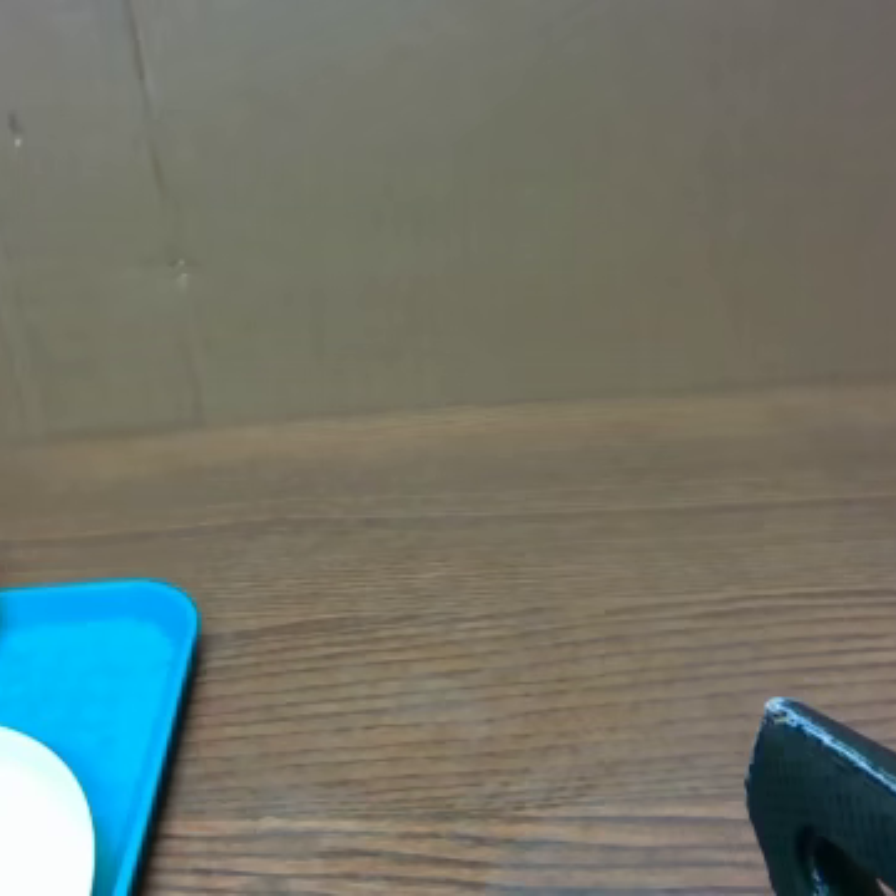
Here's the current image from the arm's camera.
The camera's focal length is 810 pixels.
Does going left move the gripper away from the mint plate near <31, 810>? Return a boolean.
False

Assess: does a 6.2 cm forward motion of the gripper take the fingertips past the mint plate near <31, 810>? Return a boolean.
False

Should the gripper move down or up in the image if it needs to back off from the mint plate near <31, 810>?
Up

